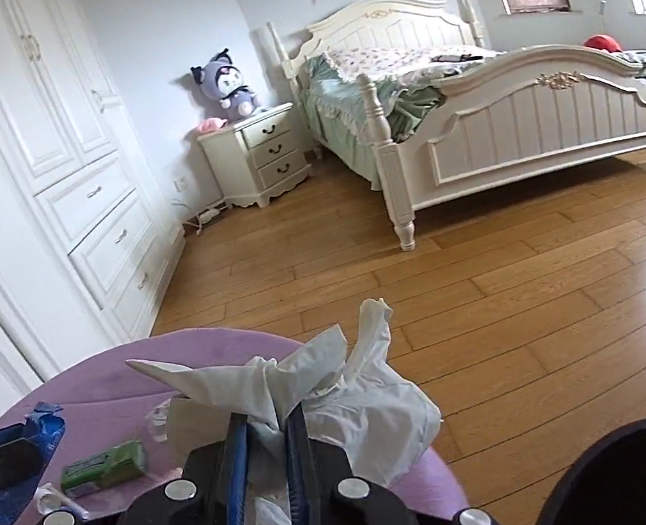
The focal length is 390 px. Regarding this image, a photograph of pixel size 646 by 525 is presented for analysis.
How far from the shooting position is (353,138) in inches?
72.31

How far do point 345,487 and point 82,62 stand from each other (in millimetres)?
2245

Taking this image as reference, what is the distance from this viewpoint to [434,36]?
3044 millimetres

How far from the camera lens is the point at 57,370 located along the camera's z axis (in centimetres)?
86.0

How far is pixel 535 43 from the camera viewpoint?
112.38 inches

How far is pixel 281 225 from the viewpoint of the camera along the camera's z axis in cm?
222.7

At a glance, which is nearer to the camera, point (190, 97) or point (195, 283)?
point (195, 283)

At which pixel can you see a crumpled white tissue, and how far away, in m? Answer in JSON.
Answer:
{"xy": [359, 397], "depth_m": 0.123}

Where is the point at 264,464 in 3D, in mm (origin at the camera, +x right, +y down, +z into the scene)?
(-16, 57, 101)

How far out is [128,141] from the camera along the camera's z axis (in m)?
1.965

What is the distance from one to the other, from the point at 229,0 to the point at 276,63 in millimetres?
700

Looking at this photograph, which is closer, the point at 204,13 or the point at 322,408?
the point at 322,408

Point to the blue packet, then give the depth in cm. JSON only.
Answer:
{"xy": [46, 429], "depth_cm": 12.8}

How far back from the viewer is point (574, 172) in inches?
71.27

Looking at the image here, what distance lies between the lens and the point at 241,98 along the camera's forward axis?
2.624 meters

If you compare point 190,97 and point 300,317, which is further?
point 190,97

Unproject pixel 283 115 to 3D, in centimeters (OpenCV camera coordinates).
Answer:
(-25.5, -105.9, 267.7)

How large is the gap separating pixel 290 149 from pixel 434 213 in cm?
133.7

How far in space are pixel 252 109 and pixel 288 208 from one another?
0.848 metres
